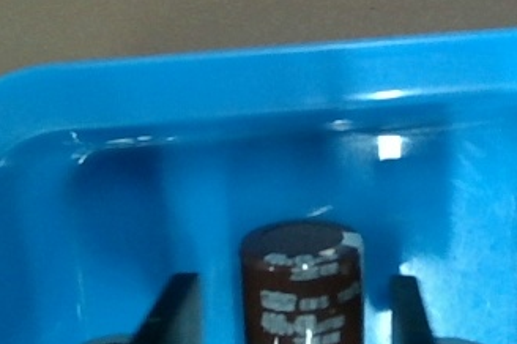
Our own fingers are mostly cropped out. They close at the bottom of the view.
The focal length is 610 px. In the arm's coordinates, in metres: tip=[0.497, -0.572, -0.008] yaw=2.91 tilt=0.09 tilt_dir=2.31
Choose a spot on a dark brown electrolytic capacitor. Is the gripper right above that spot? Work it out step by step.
Dark brown electrolytic capacitor: pixel (303, 300)
Where the gripper would land: (293, 329)
Gap right in the picture ≈ 0.003 m
Gap up in the picture ≈ 0.023 m
Picture right, in the arm's axes = (cos(yaw), sin(yaw)) = (cos(2.91), sin(2.91)) = (-0.973, 0.230)
Picture up, in the arm's axes = (-sin(yaw), cos(yaw)) = (-0.230, -0.973)
Move = gap right × picture right + gap up × picture up = 0.003 × (-0.973, 0.230) + 0.023 × (-0.230, -0.973) = (-0.008, -0.022) m
Goal = tip + move = (0.497, -0.572) + (-0.008, -0.022) = (0.489, -0.594) m
Length of the move = √((-0.008)² + (-0.022)²) = 0.023 m
Lined up (within 0.02 m)? 0.023 ≥ 0.02, so no
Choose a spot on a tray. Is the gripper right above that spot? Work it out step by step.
Tray: pixel (79, 182)
Where the gripper would land: (293, 329)
Gap right in the picture ≈ -0.052 m
Gap up in the picture ≈ 0.043 m
Picture right, in the arm's axes = (cos(yaw), sin(yaw)) = (cos(2.91), sin(2.91)) = (-0.973, 0.230)
Picture up, in the arm's axes = (-sin(yaw), cos(yaw)) = (-0.230, -0.973)
Move = gap right × picture right + gap up × picture up = -0.052 × (-0.973, 0.230) + 0.043 × (-0.230, -0.973) = (0.041, -0.054) m
Goal = tip + move = (0.497, -0.572) + (0.041, -0.054) = (0.538, -0.626) m
Length of the move = √(0.041² + (-0.054)²) = 0.068 m
Lined up (within 0.02 m)? 0.068 ≥ 0.02, so no
